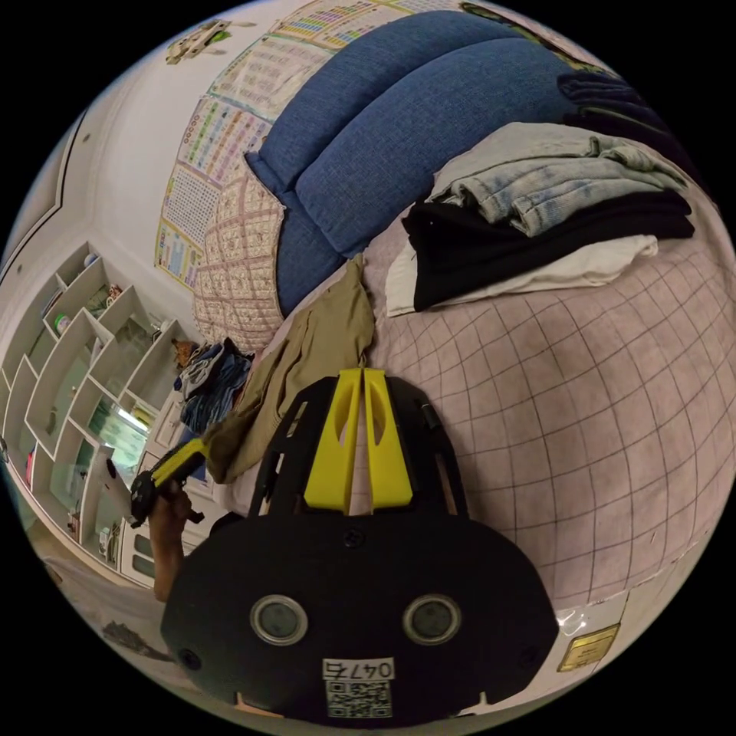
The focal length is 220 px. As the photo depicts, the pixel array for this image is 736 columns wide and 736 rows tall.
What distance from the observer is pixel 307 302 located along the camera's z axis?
1.087 meters

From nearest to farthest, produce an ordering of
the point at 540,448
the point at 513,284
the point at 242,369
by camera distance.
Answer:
the point at 540,448 → the point at 513,284 → the point at 242,369

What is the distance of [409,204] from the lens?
725 millimetres

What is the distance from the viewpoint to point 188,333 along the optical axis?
7.985 ft

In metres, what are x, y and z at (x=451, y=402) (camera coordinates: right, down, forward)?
(0.088, 0.029, 0.225)

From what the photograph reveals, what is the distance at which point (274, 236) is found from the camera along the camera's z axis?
978mm

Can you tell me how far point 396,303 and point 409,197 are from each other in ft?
2.264

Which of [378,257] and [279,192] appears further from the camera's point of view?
[279,192]

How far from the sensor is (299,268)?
109.5 cm

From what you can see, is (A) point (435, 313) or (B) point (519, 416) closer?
(B) point (519, 416)

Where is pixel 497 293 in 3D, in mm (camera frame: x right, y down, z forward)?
(149, -97, 218)

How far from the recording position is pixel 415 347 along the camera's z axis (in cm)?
30.3

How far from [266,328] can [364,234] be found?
3.157ft

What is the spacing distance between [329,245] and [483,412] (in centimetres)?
115.9

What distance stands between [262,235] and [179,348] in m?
2.480

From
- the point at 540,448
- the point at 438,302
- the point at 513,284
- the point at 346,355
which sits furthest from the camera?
the point at 346,355

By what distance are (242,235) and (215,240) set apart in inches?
12.88

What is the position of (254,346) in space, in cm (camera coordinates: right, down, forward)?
(-93.5, -23.8, 159.1)

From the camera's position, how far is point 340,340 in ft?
1.569

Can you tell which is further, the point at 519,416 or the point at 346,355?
the point at 346,355

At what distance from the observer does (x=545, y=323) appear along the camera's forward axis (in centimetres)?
16.3

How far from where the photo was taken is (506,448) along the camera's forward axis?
161mm

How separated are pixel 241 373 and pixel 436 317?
1741 mm
